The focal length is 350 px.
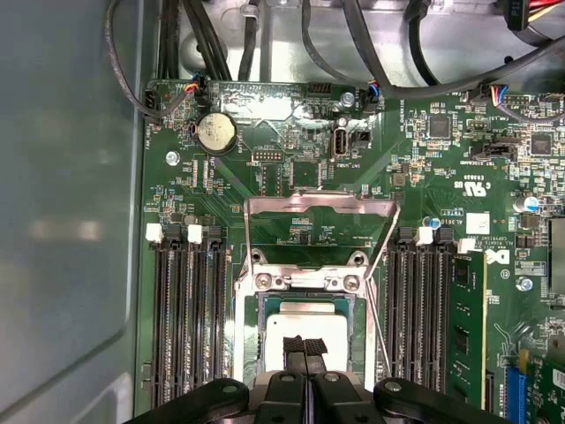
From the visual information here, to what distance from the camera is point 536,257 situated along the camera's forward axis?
192mm

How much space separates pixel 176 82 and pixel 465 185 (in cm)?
17.0

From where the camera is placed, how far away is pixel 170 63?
205mm

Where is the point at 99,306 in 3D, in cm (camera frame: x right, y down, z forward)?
(-8.0, 3.9, 15.1)

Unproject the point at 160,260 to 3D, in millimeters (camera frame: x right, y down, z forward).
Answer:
(-65, 23, 184)

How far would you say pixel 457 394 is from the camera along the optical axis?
17.4cm

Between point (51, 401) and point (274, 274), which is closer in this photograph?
point (51, 401)

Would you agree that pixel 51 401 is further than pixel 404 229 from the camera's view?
No

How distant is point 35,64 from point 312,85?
0.125m

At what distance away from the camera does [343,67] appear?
0.207 meters

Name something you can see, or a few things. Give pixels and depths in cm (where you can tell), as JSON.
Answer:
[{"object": "cpu cover", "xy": [321, 204]}, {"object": "grey case wall", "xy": [71, 221], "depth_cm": 13.0}]

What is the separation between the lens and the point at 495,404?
18.9cm

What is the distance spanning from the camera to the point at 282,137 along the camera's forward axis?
0.191 m

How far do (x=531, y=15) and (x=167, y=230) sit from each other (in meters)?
0.202

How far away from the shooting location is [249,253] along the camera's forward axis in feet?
0.590

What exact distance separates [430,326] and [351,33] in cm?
15.0

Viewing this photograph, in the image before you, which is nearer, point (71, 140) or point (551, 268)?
point (71, 140)

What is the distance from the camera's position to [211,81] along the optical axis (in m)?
0.192
